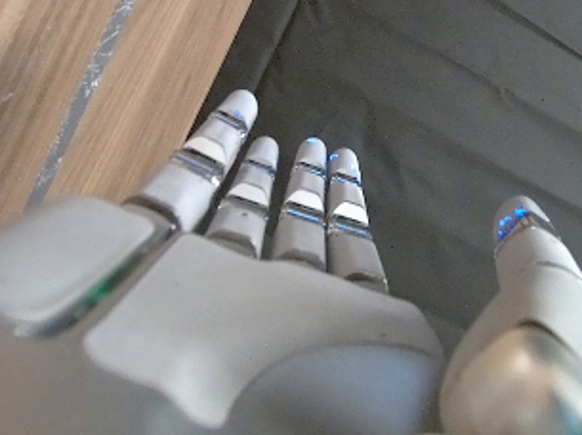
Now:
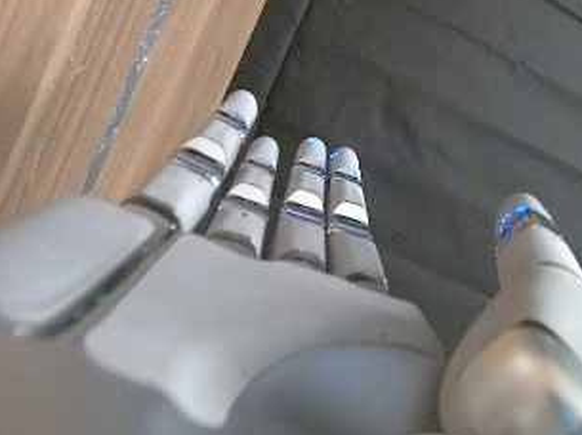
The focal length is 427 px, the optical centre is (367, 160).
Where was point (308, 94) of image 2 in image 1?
[283, 118]
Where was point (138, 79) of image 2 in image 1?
[87, 104]
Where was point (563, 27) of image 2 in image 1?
[548, 55]
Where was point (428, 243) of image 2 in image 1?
[408, 275]
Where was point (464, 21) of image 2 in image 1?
[447, 46]
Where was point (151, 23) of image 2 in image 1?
[102, 45]
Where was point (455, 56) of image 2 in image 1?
[437, 81]
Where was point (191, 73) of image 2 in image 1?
[155, 96]
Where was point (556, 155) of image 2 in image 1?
[540, 185]
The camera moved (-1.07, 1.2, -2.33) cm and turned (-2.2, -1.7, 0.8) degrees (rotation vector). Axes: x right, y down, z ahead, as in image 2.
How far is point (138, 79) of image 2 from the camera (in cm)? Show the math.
In image 1: (87, 104)
Lens distortion: small, but non-square pixels can throw off triangulation
Depth by eye ≈ 30.3 cm
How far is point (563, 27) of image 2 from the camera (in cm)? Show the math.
In image 1: (548, 55)
Lens distortion: small, but non-square pixels can throw off triangulation
Depth by eye ≈ 57.3 cm
